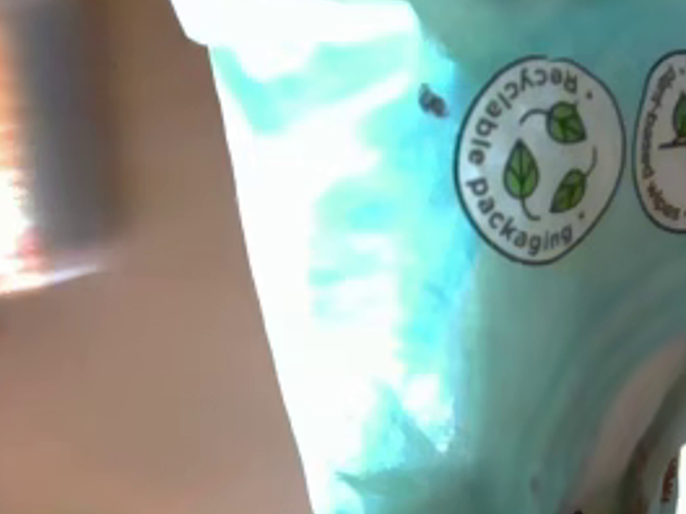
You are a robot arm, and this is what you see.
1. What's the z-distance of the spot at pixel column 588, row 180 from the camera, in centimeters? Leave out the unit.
6.7
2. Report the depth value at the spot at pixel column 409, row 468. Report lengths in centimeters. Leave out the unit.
6.7
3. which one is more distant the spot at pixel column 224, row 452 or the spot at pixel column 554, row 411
spot at pixel column 224, row 452
